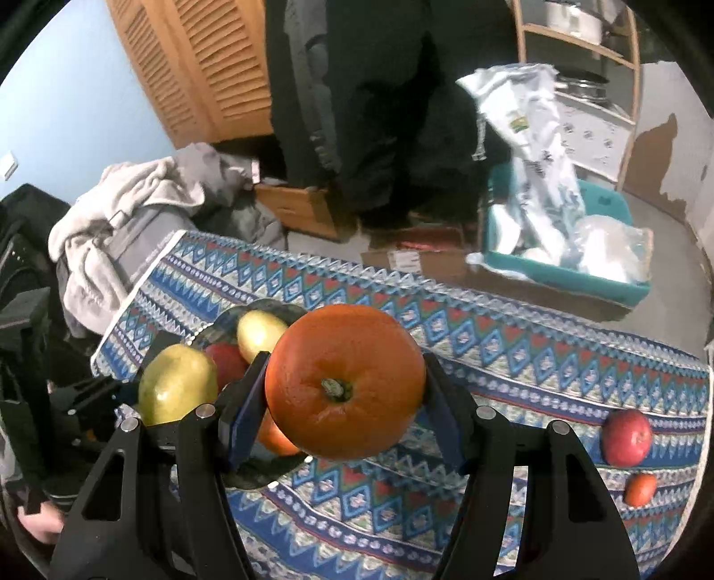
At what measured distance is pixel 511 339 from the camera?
0.269 m

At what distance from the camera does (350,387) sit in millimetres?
82

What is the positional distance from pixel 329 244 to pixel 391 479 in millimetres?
825

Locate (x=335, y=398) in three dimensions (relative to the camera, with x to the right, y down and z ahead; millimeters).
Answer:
(-3, 34, 81)

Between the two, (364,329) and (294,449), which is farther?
(294,449)

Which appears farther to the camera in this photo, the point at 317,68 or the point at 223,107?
the point at 223,107

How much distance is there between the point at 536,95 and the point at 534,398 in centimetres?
48.0

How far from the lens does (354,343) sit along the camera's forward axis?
8.9 centimetres

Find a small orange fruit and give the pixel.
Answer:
(641,489)

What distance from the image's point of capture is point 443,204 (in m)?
0.739

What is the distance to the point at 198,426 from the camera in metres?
0.065

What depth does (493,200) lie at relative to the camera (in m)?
0.422

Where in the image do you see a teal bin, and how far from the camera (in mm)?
(580, 278), 316 mm

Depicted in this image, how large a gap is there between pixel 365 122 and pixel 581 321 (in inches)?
17.40

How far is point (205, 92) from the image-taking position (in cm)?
60.7

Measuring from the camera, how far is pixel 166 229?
21.52 inches

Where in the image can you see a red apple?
[625,437]

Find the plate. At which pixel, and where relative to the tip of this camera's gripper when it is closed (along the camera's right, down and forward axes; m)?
(259,473), offset (-0.090, 0.155, 0.099)

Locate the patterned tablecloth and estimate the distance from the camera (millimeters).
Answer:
(513,370), 257 millimeters

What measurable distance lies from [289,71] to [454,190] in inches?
16.35

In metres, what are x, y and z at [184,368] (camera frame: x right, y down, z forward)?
(-0.100, 0.050, 0.145)

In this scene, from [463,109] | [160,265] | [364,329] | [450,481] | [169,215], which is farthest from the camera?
[169,215]
